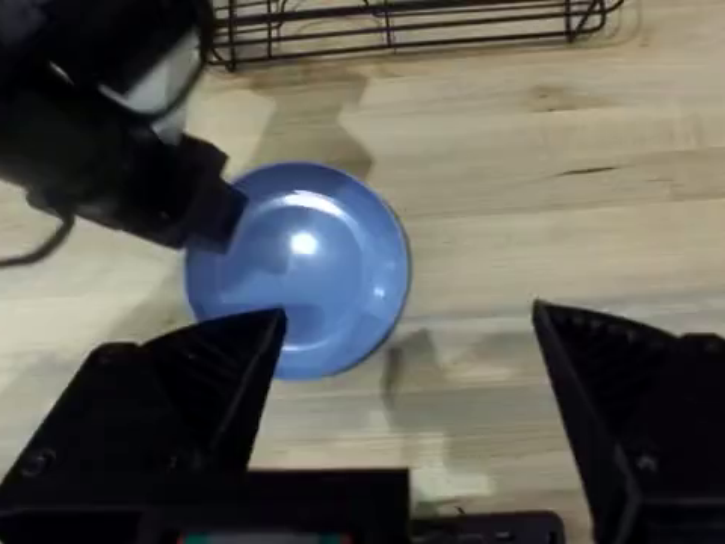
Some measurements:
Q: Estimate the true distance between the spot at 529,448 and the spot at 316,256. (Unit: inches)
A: 9.4 inches
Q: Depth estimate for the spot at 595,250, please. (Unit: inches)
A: 18.3 inches
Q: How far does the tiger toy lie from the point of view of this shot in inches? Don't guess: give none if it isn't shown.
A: none
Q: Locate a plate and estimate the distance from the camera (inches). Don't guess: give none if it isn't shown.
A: 313,280, 18.5 inches
